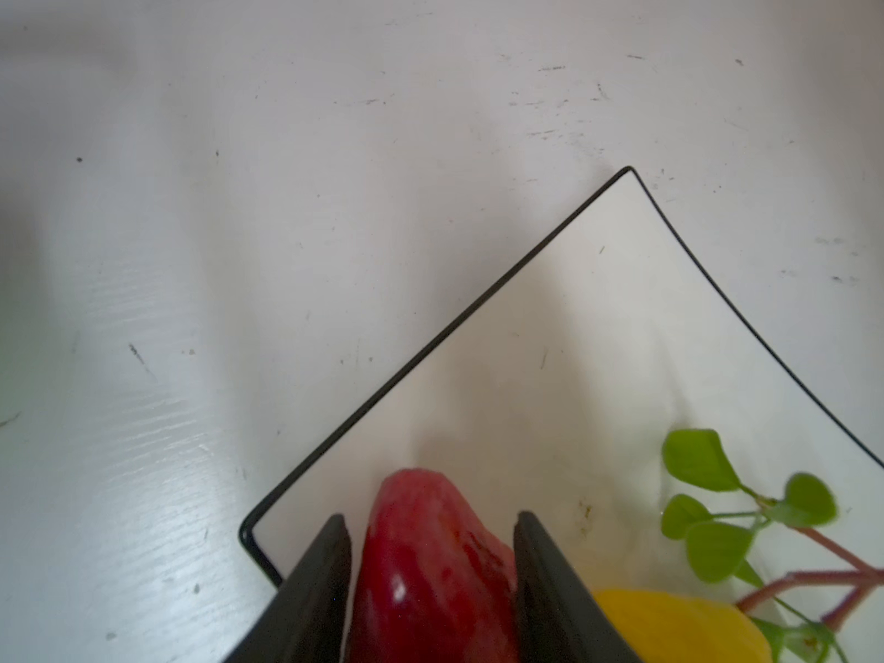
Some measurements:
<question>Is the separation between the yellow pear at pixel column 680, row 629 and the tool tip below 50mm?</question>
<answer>nope</answer>
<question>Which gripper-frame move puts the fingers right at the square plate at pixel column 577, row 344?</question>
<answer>68mm right, 4mm up and 83mm forward in the gripper frame.</answer>
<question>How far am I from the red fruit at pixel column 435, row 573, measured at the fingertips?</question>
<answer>Around 22mm, I'd say.</answer>
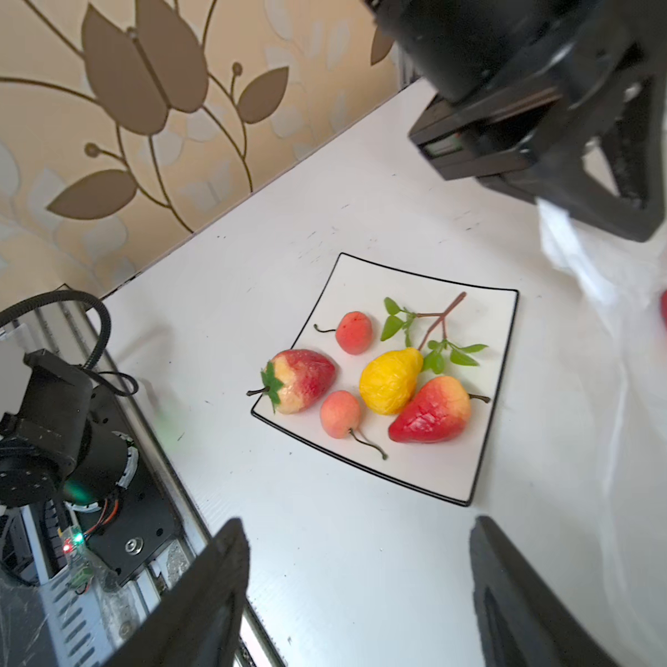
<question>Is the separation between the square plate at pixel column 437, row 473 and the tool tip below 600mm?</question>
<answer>yep</answer>
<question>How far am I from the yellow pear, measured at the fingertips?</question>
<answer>Around 236mm, I'd say.</answer>
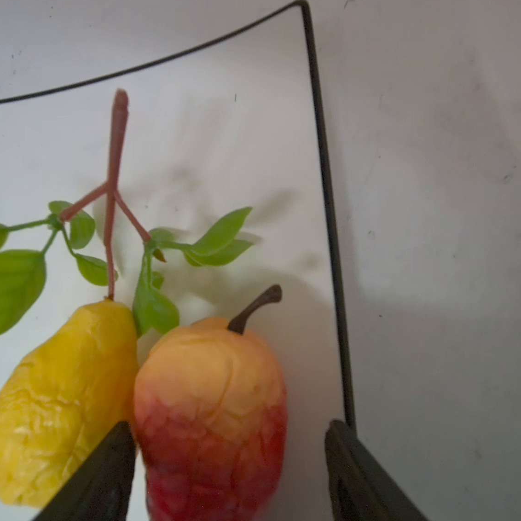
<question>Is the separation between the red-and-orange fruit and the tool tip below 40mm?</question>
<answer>yep</answer>
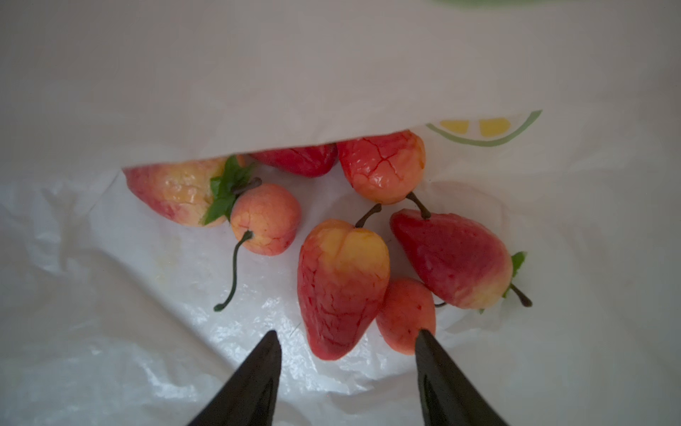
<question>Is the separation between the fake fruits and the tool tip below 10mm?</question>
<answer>nope</answer>
